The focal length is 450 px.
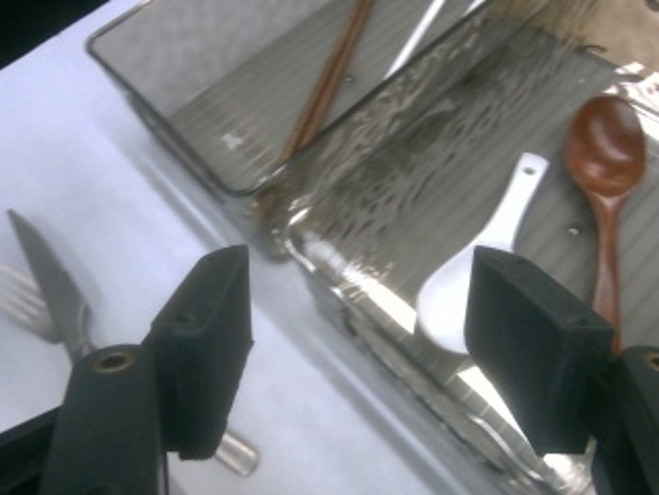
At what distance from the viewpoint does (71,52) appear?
0.366m

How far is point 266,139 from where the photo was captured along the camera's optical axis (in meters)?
0.300

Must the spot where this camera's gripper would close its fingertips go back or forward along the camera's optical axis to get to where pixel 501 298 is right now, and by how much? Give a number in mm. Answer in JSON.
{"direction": "back", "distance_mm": 24}

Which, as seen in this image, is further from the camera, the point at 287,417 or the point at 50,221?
the point at 50,221

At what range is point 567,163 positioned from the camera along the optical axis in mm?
250

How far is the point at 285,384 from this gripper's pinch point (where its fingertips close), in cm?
13.6

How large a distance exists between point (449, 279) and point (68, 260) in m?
0.229

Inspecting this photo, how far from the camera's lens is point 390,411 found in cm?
21.8

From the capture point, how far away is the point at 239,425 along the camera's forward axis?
0.222m

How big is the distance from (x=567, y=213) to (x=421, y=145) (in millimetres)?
91

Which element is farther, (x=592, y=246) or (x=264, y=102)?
(x=264, y=102)

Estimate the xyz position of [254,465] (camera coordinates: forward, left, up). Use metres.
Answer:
(0.213, 0.036, -0.104)

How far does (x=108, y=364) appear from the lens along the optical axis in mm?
66

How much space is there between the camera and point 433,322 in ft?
0.687

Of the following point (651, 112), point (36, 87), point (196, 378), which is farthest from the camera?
point (36, 87)

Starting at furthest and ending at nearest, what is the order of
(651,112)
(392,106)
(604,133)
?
(651,112)
(604,133)
(392,106)

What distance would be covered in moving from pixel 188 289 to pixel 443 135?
0.232 meters

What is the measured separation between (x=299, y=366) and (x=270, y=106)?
0.594 feet

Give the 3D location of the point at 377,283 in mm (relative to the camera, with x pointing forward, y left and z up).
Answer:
(246, -26, -20)

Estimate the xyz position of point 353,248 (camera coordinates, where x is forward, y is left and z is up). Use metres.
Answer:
(0.257, -0.013, -0.001)

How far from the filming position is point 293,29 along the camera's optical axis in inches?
13.57

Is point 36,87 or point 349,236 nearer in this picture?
point 349,236

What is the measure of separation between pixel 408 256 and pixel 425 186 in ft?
0.151

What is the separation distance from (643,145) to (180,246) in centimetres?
26.7

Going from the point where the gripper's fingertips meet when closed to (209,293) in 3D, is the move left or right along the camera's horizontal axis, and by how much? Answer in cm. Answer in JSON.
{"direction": "left", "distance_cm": 2.7}

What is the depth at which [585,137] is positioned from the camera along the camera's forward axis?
0.808ft

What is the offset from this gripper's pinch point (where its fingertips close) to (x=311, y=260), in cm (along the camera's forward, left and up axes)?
(6.3, 1.3, 0.1)
